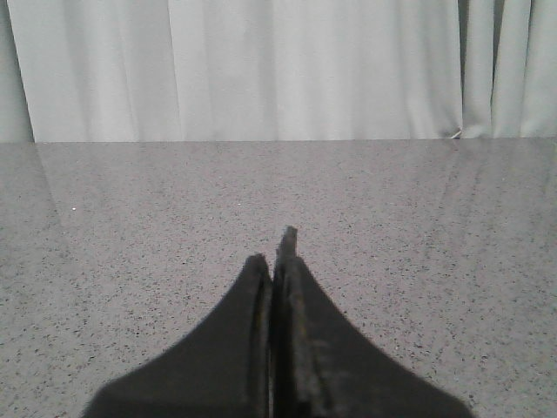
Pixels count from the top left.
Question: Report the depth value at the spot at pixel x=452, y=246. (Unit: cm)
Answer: 46.2 cm

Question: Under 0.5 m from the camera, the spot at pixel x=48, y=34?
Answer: no

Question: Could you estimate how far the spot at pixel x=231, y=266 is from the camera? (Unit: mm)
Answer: 438 mm

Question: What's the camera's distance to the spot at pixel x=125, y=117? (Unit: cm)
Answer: 81.8 cm

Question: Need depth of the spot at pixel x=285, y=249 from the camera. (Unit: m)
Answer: 0.125 m

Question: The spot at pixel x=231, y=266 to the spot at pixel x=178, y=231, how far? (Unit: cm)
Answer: 10.2 cm

